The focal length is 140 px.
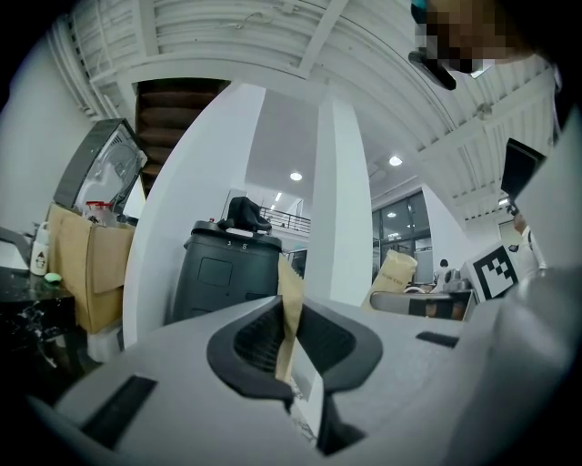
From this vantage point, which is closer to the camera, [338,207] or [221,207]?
[338,207]

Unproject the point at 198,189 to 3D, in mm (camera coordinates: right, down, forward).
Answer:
(-674, -308, 881)

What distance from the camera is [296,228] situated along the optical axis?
21.237 feet

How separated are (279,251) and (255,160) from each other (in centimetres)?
549.1

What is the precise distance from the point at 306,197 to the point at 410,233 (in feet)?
16.41

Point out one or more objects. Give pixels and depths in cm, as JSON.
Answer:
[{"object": "upright tan paper strip", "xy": [291, 314], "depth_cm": 9.6}, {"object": "dark bin", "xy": [227, 273], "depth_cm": 61.5}, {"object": "white pillar", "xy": [341, 200], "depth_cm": 53.1}]

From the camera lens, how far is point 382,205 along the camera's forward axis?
5.68 meters

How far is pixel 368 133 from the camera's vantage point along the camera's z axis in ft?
3.89

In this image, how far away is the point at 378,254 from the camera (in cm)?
573.1

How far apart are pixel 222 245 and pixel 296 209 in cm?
624.8

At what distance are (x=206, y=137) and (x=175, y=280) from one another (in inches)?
39.20

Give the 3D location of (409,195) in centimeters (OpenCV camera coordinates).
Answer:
(510.3, -154.7, 466.3)

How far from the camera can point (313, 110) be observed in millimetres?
3313

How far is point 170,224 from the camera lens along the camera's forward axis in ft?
2.01

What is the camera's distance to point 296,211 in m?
6.73

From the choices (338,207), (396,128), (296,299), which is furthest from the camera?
(396,128)

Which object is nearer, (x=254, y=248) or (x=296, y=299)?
(x=296, y=299)

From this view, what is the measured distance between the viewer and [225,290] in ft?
1.95
